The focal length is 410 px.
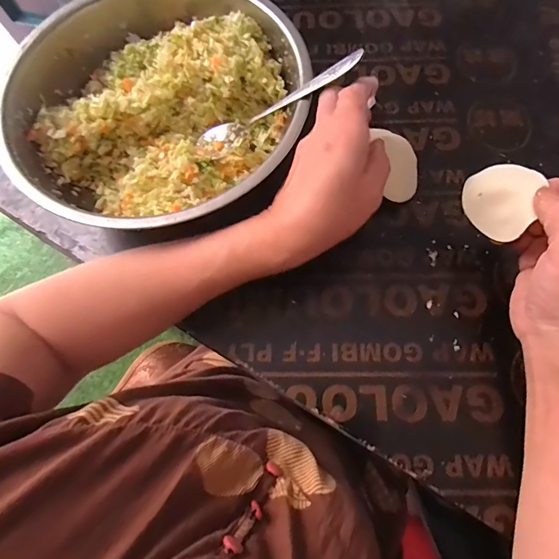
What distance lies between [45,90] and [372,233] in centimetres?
31.8

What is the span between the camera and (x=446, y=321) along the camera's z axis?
332mm

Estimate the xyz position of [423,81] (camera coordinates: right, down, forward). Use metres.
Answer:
(0.150, -0.207, 0.400)

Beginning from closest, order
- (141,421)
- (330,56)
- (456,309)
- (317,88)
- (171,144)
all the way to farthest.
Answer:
(141,421) < (317,88) < (456,309) < (171,144) < (330,56)

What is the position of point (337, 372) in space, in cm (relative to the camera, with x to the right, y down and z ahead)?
(4.8, 7.4, 32.9)

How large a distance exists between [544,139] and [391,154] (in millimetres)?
166

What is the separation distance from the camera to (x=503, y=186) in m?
0.281

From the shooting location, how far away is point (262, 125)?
0.387 m

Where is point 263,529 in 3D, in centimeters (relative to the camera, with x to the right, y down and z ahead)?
(-0.8, 14.2, 24.3)

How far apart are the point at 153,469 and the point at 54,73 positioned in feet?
1.132

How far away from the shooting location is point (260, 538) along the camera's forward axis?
235mm

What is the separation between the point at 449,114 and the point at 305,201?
8.83 inches

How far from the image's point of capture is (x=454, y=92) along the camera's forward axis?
393mm

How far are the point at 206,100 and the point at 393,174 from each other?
0.187 metres

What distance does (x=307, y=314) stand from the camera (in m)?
0.345

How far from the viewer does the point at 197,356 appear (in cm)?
57.4

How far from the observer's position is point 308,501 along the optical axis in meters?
0.269

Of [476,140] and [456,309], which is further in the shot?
[476,140]

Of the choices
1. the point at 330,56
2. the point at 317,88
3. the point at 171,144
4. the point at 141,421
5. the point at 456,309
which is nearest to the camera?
the point at 141,421

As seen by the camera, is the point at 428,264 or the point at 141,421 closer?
the point at 141,421

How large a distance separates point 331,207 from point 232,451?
17.0cm

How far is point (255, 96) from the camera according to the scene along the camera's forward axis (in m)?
0.374

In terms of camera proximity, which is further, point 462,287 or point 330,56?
point 330,56
